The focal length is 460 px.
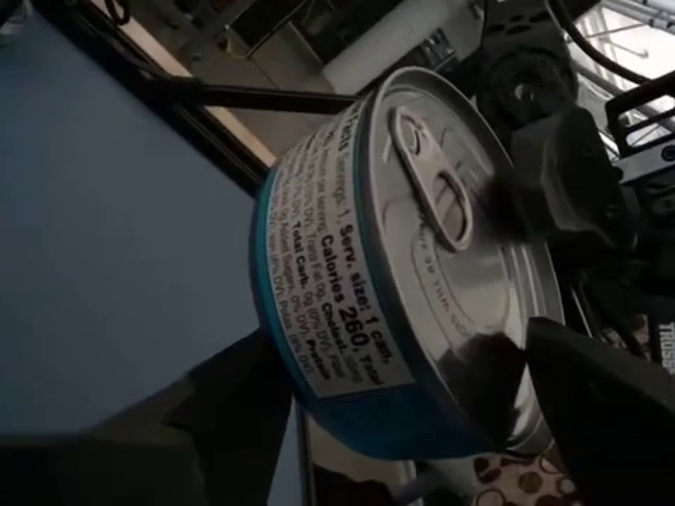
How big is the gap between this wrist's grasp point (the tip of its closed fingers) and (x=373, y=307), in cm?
3.5

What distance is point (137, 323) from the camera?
336 mm

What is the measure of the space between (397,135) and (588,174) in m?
0.115

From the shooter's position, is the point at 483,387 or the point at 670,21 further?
the point at 670,21

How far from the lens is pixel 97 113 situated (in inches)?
17.48

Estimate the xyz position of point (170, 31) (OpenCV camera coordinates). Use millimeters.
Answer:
(-984, -1315, 2786)

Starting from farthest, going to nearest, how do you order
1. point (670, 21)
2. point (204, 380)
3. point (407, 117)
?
point (670, 21) > point (407, 117) > point (204, 380)

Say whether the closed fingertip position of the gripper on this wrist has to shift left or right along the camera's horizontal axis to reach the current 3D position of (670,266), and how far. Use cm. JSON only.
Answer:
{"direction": "right", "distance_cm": 16.0}

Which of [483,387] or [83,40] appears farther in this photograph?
[83,40]

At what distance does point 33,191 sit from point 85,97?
0.155 metres

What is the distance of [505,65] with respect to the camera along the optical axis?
25.7 cm

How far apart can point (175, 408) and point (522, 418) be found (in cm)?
7.3

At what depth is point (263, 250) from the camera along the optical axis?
0.091 meters

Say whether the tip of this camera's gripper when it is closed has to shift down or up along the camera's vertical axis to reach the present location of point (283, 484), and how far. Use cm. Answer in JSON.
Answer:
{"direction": "down", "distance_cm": 16.2}

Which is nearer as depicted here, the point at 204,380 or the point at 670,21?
the point at 204,380

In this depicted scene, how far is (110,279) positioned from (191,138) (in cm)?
26.6

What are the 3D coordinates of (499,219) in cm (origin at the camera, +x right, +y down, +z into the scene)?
(4.6, -0.9, 12.4)

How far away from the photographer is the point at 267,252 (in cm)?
9.1

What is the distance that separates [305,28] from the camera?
4.627 metres

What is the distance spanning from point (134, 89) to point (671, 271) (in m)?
0.527

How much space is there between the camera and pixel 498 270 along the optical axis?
0.114m

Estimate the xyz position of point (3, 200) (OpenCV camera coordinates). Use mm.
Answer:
(-212, -33, 306)

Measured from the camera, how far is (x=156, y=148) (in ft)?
1.618

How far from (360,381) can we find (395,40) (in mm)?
4977

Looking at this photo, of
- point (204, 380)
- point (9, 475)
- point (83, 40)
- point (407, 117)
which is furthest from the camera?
point (83, 40)

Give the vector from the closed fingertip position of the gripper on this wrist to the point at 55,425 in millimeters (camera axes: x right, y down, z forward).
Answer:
(-167, 71, 142)

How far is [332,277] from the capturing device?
0.081 metres
